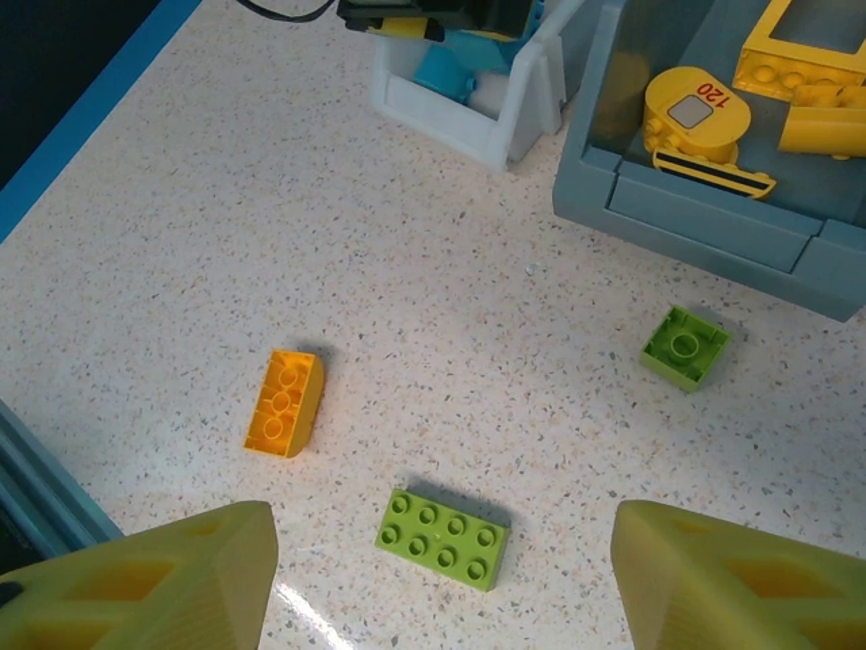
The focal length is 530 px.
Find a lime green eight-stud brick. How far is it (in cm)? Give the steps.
Position in the image: (444, 536)
Edges: (383, 518), (501, 561)
Size in the image = √((501 - 383)² + (561 - 518)²) = 126 px
Actual size ≈ 6.5 cm
Distance = focal length × actual size / size in the image = 530 × 6.5 / 126 = 27.3 cm
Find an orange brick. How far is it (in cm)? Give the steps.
Position in the image: (284, 402)
Edges: (273, 453), (303, 352)
Size in the image = √((303 - 273)² + (453 - 352)²) = 105 px
Actual size ≈ 6.3 cm
Distance = focal length × actual size / size in the image = 530 × 6.3 / 105 = 31.8 cm
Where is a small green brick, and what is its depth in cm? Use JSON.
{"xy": [685, 347], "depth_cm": 27.3}
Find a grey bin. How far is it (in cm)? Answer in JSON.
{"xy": [704, 217], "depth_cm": 25.3}
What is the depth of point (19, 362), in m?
0.427
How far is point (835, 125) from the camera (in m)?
0.271
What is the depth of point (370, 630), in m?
0.281
